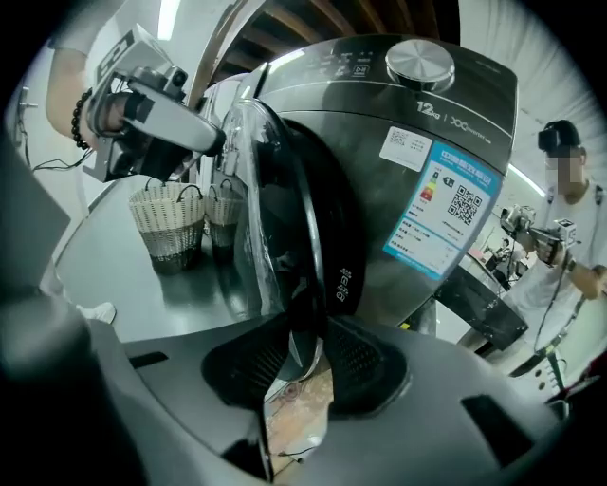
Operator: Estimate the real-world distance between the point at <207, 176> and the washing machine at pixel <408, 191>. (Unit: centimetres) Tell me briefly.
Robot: Just about 89.3 cm.
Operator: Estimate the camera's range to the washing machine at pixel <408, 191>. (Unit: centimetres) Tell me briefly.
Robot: About 10.4 cm.
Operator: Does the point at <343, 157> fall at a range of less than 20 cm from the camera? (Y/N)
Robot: Y
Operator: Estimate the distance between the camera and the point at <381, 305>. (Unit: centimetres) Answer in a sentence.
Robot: I'd estimate 14.2 cm.
